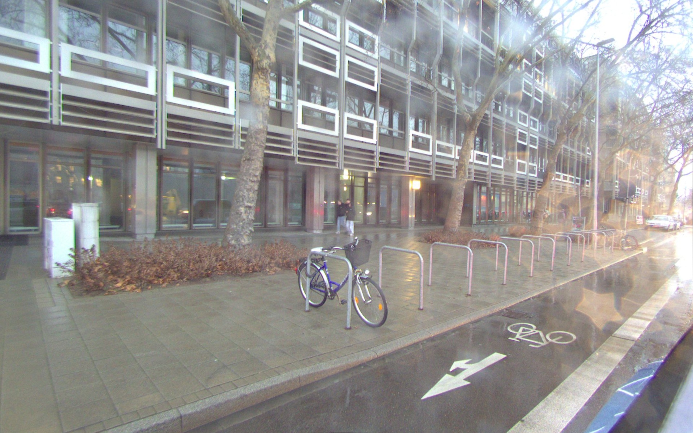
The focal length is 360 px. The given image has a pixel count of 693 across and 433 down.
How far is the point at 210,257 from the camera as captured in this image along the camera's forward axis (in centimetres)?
795

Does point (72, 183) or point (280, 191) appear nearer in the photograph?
point (72, 183)

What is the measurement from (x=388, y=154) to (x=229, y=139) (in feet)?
26.7

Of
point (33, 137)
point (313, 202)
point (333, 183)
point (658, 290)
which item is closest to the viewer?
point (658, 290)

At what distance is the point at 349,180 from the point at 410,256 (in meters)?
14.3

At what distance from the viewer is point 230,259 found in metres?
7.11

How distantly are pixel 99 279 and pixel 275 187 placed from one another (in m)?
13.9

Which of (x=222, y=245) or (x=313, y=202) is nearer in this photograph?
(x=222, y=245)

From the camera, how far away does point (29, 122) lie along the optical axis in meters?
9.62

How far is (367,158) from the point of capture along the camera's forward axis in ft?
56.1

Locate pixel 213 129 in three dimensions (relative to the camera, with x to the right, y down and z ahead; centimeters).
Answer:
(-470, -290, 1306)

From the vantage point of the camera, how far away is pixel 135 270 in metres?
6.47

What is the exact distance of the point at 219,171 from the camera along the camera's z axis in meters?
16.4

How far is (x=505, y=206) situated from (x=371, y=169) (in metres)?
20.3

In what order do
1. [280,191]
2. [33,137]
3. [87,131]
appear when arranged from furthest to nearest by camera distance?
[280,191], [33,137], [87,131]

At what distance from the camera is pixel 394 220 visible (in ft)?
84.3

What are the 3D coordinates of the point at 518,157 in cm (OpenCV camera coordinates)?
(1637, -493, 3313)

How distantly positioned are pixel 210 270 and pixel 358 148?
12659 millimetres

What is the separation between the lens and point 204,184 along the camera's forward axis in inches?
1056

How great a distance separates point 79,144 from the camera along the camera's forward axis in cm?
1291

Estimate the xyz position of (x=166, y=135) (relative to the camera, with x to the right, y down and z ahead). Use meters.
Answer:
(-5.40, -2.30, 11.06)

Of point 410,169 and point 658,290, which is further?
point 410,169

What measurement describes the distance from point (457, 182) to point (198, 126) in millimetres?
10527
